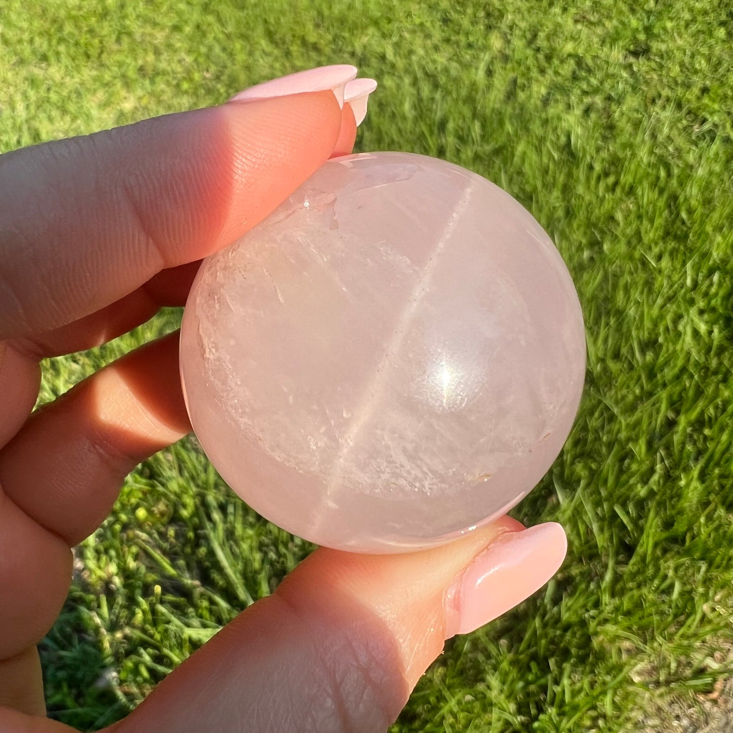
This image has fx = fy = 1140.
Question: How much jaw opening does the rose quartz sphere require?
Answer: About 4.9 centimetres

Question: Depth estimate for the rose quartz sphere, please.
Answer: About 13.4 centimetres

